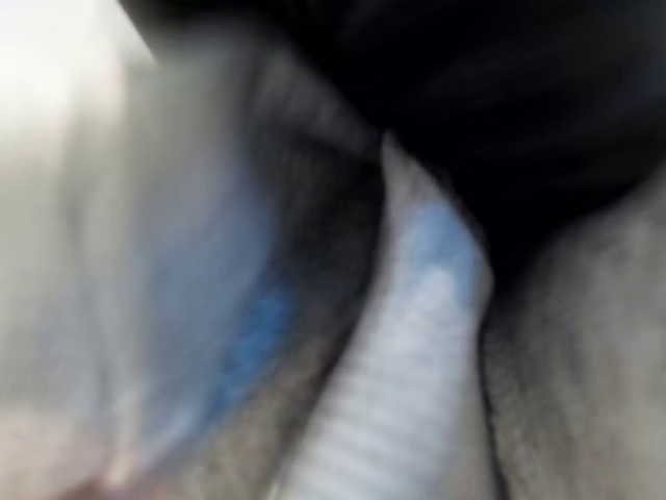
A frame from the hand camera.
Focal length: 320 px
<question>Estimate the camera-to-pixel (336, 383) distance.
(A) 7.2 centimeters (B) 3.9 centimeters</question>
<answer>A</answer>
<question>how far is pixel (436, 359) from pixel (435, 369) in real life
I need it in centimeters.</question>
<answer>0.2 centimeters.</answer>
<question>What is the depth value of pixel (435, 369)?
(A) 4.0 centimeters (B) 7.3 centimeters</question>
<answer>B</answer>
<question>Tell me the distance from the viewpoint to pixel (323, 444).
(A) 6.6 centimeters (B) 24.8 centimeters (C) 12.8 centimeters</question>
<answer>A</answer>
